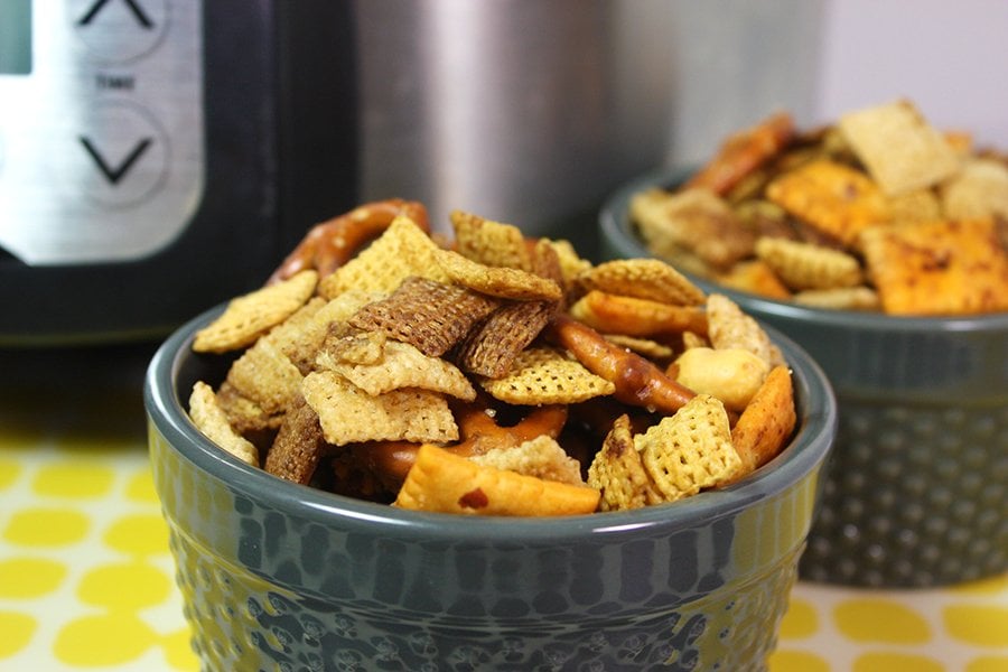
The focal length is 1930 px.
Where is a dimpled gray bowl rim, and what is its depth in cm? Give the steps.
Position in the image: (481, 530)
Edge pixels: (173, 446), (800, 479)
Size in the image = sqrt((800 - 173)^2 + (479 - 446)^2) = 628 px
Physical size: about 9.1 cm
Distance from the camera = focal length * physical size / size in the image = 1930 * 9.1 / 628 = 28.0 cm
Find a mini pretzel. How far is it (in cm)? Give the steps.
Position in the image: (470, 436)
Edge pixels: (365, 463), (565, 413)
Size in the image = sqrt((565 - 365)^2 + (463 - 413)^2) = 206 px
Physical size: about 3.1 cm
Distance from the camera = focal length * physical size / size in the image = 1930 * 3.1 / 206 = 29.0 cm
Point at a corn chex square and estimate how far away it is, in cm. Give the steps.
Position in the image: (376, 412)
Edge pixels: (305, 400), (457, 427)
Size in the image = sqrt((457 - 305)^2 + (427 - 400)^2) = 154 px
Physical size: about 2.3 cm
Distance from the camera = focal length * physical size / size in the image = 1930 * 2.3 / 154 = 28.8 cm
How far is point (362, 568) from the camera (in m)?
0.273
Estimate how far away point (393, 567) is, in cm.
27.1
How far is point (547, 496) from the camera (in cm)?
27.4
